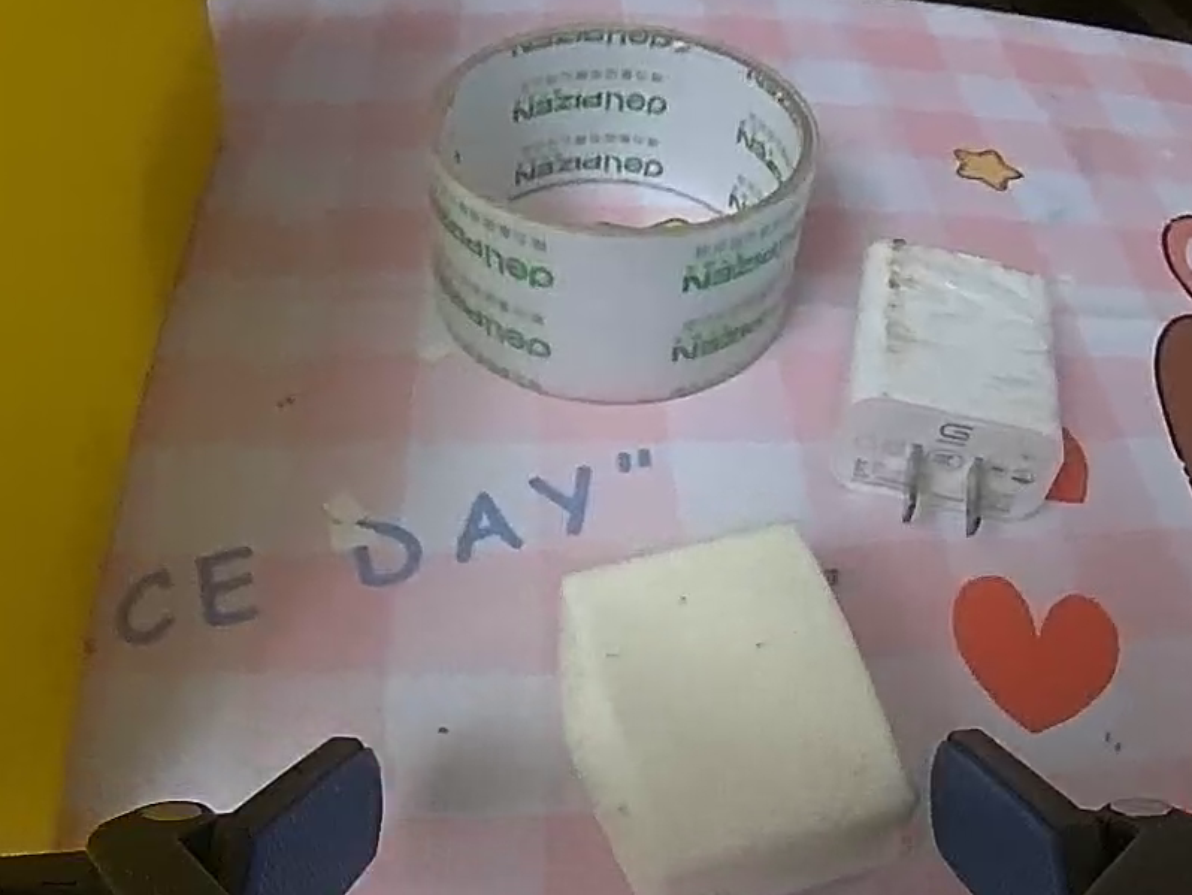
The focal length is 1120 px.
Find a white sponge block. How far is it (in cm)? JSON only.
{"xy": [731, 743], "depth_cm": 14.8}
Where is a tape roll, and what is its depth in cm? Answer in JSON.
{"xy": [623, 177], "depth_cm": 27.3}
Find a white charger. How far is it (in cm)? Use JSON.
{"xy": [955, 372], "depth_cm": 20.6}
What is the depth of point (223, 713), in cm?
17.8
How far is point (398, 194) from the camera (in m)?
0.268
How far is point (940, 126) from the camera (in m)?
0.311
